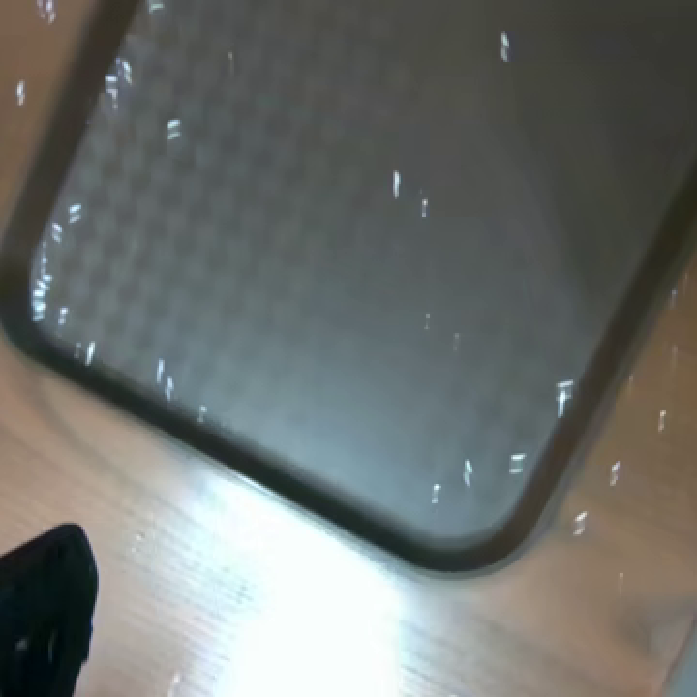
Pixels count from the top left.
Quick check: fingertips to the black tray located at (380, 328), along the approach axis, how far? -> 8.0 inches.
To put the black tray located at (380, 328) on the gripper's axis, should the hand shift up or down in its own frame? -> Down.
